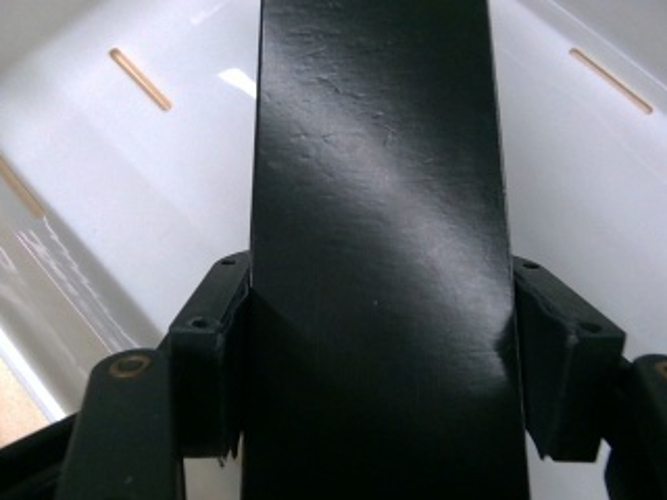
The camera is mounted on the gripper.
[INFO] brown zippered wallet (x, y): Can't see any brown zippered wallet.
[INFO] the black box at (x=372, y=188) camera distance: 9 centimeters.
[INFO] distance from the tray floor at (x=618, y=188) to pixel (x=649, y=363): 10 centimeters.
